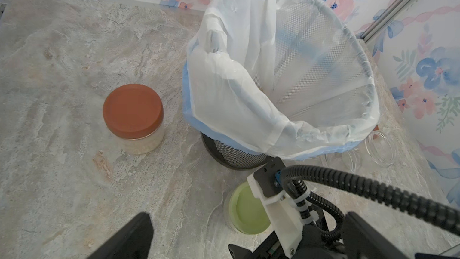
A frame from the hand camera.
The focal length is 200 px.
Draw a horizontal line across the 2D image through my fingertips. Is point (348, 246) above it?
no
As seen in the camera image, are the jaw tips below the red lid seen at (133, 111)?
yes
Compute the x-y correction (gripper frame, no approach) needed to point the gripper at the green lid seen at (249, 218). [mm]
2 millimetres right, 223 millimetres down
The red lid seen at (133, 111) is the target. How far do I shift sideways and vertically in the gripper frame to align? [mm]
175 millimetres left, 58 millimetres down
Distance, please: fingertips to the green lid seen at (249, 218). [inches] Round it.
about 11 inches
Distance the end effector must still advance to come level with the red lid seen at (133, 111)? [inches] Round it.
about 8 inches
